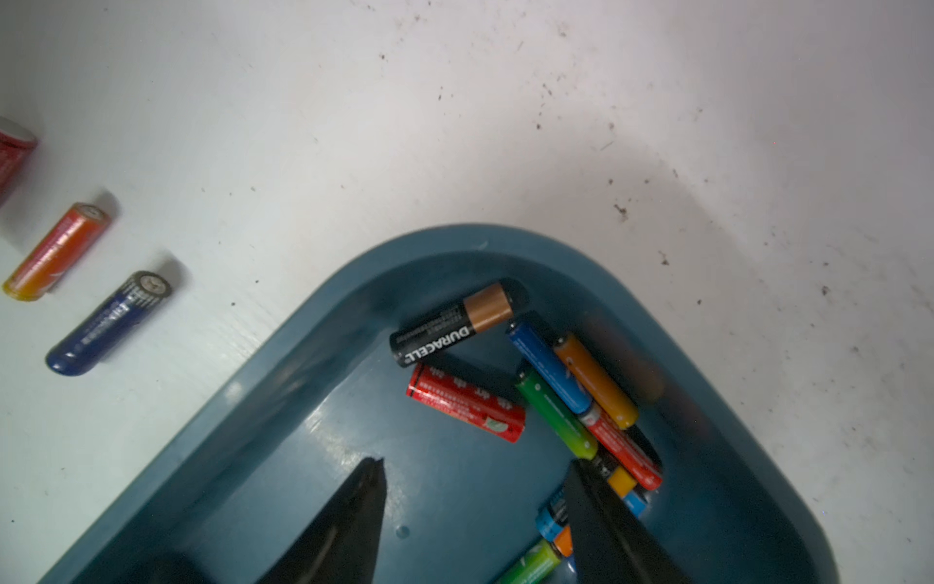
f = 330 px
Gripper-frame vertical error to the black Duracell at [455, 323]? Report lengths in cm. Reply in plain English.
Aligning the fingers with the black Duracell at [455, 323], as seen in the wrist camera, takes a vertical move of 2 centimetres up.

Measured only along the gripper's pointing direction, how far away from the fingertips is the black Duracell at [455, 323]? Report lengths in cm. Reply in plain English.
The black Duracell at [455, 323] lies ahead of the gripper tips, along the gripper axis, by 5 centimetres.

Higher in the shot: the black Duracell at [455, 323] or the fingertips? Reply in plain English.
In the shot, the black Duracell at [455, 323] appears higher than the fingertips.

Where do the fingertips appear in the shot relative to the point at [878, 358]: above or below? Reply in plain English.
The fingertips appear below the point at [878, 358] in the shot.

